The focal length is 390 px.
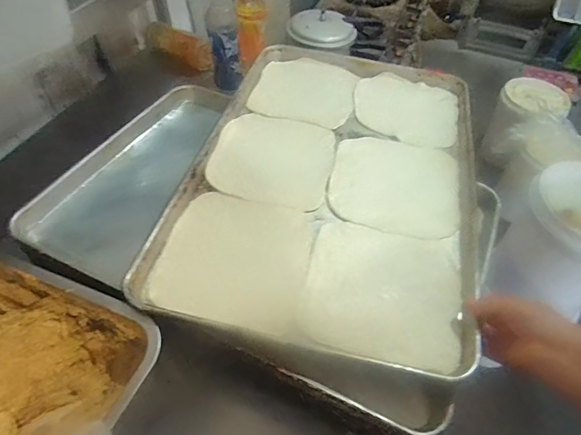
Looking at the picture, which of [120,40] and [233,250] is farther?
[120,40]

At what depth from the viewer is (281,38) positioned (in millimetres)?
1865

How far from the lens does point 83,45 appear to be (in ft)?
3.13

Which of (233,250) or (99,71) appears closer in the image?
(233,250)

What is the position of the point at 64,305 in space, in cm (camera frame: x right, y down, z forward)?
(-27.5, 10.9, 49.2)

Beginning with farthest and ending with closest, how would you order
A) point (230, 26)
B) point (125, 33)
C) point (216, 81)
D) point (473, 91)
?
1. point (473, 91)
2. point (125, 33)
3. point (216, 81)
4. point (230, 26)

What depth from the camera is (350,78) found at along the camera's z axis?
75.0 centimetres

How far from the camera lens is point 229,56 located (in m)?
0.90

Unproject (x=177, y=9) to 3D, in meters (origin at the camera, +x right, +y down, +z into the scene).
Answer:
(-0.348, -0.646, 1.287)

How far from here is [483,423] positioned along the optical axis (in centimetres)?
105.6

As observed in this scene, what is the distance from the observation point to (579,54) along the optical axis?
217.3cm

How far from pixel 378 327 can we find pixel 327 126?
364mm

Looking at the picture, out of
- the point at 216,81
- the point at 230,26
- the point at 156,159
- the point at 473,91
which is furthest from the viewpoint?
the point at 473,91

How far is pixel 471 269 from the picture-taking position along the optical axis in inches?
18.87

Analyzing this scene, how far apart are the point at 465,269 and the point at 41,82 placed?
3.029 feet

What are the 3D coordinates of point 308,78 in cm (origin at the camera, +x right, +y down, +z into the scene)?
(3.6, -26.2, 75.5)

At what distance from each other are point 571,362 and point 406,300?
0.17 m

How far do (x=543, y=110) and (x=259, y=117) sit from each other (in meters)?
1.33

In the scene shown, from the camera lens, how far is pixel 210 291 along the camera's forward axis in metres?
0.48

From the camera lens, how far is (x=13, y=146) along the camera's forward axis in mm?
858

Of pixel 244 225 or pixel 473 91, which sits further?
pixel 473 91

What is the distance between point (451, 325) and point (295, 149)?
0.35 metres

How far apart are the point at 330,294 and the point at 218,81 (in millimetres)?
679
